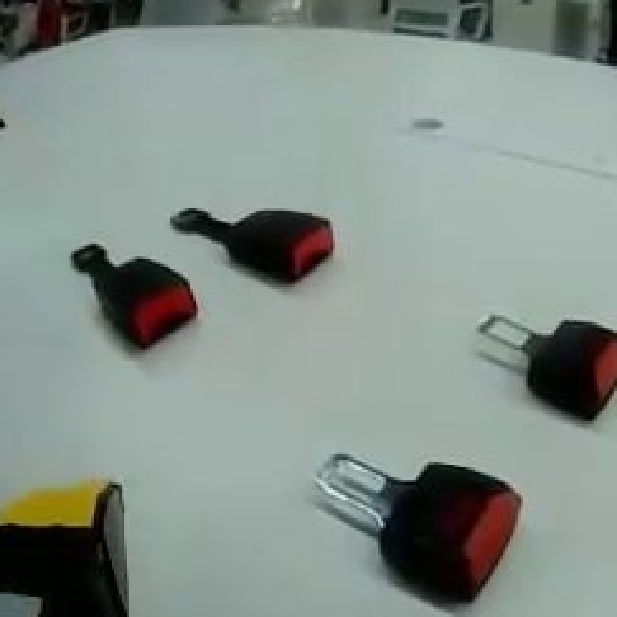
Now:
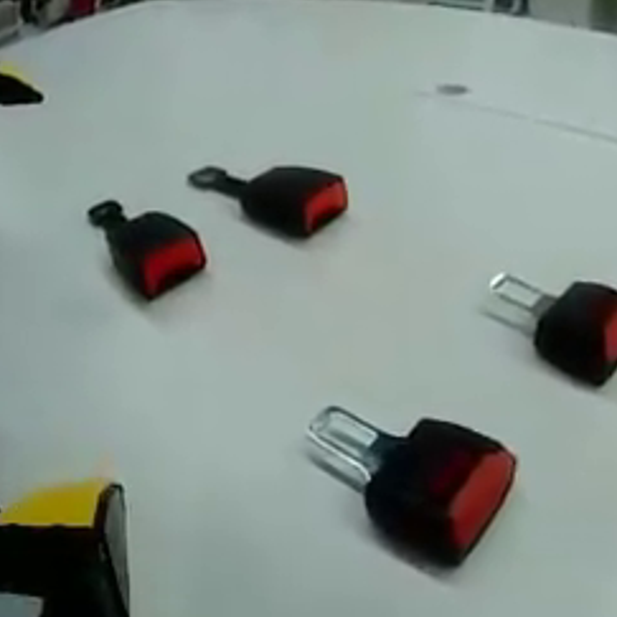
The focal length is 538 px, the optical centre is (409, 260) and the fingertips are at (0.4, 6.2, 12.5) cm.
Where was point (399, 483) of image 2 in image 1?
[412, 527]
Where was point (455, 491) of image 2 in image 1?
[468, 532]
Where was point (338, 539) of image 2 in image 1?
[352, 581]
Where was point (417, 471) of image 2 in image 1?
[429, 514]
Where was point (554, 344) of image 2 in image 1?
[546, 381]
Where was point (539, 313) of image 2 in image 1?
[530, 352]
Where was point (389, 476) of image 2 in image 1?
[402, 520]
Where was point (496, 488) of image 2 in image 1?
[505, 527]
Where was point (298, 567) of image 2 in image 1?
[317, 610]
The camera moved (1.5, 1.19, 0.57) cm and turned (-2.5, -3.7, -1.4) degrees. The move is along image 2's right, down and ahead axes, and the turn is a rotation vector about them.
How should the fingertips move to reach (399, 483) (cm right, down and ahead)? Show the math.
Match in image 1: (412, 527)
Lens distortion: large, but it mostly cancels out here
With the camera's turn undone = (412, 527) rotated by (2.5, 3.7, 1.4) degrees = (440, 499)
Disparity in x = 440 - 399 = 41 px
Pixels from centre = 440 - 409 = 31 px
Depth = (focal length * move right - pixels from centre * move ahead) / disparity = (538 * 1.5 - 31 * 0.57) / 41 = (807 - 17.67) / 41 = 789.33 / 41 = 19.3 cm
Right of the camera ≈ -0.4 cm
Down from the camera ≈ 8.5 cm
From the fingertips = (right, down, depth) - fingertips = (-0.4, 8.5, 19.3) - (0.4, 6.2, 12.5) = (-0.8, 2.3, 6.8) cm
Between the fingers? no
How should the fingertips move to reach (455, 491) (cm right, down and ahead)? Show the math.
Match in image 1: (468, 532)
Lens distortion: large, but it mostly cancels out here
With the camera's turn undone = (468, 532) rotated by (2.5, 3.7, 1.4) degrees = (496, 507)
Disparity in x = 496 - 455 = 41 px
Pixels from centre = 496 - 409 = 87 px
Depth = (focal length * move right - pixels from centre * move ahead) / disparity = (538 * 1.5 - 87 * 0.57) / 41 = (807 - 49.59) / 41 = 757.41 / 41 = 18.5 cm
Right of the camera ≈ 1.7 cm
Down from the camera ≈ 8.5 cm
From the fingertips = (right, down, depth) - fingertips = (1.7, 8.5, 18.5) - (0.4, 6.2, 12.5) = (1.3, 2.3, 6.0) cm
Between the fingers? no
